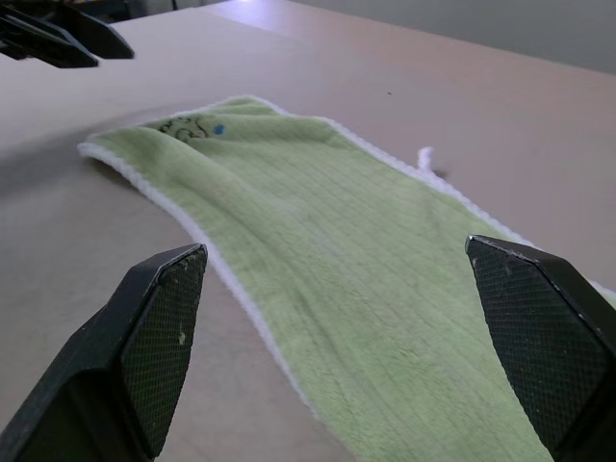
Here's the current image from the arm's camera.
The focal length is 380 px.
Work out how far pixel (x=307, y=393) is from the camera's viewpoint. Reply in plain English. I'd estimate 17.9 cm.
Work out how far pixel (x=323, y=201) is from the camera's viewpoint. Reply in plain English. I'd estimate 29.3 cm.
Work out how far pixel (x=495, y=291) is from the camera's viewpoint. Reply in plain English. I'd estimate 8.9 cm.
Work out how far pixel (x=493, y=316) is from the camera's viewpoint. Reply in plain English. I'd estimate 9.0 cm.
Work out how far pixel (x=408, y=239) is from the camera's viewpoint. Reply in plain English. I'd estimate 25.9 cm.
Work out how far pixel (x=246, y=192) is from the camera's viewpoint. Reply in plain English. I'd estimate 29.5 cm.
For this image, determine the depth of pixel (x=306, y=391). Reply in plain English. Maybe 17.9 cm.
Between pixel (x=495, y=291) and pixel (x=307, y=393), what's the distance? Reply in plain English. approx 11.7 cm
